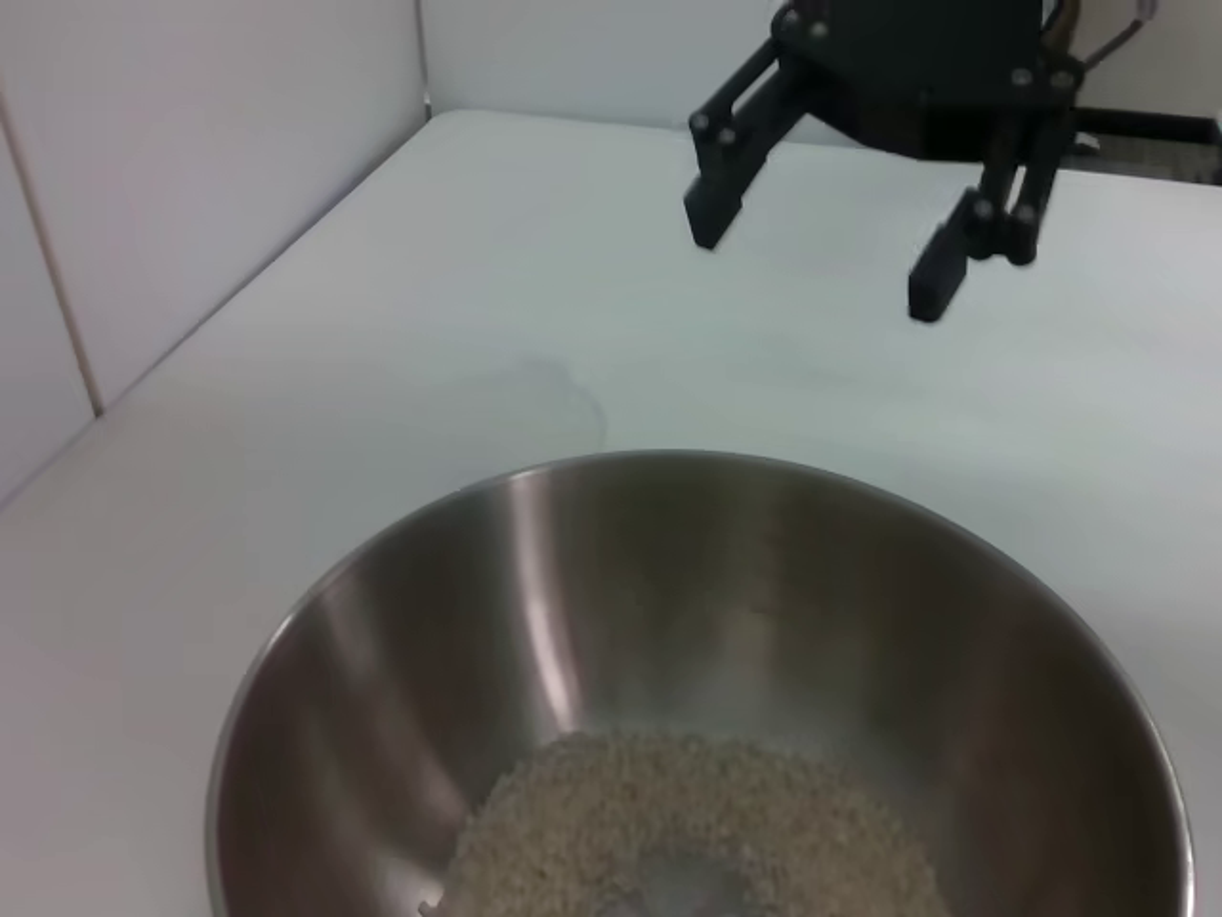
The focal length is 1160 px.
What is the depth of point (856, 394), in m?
0.540
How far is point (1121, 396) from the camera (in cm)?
53.5
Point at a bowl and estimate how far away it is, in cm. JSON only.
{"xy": [757, 600], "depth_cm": 37.0}
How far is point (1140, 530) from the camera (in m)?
0.462
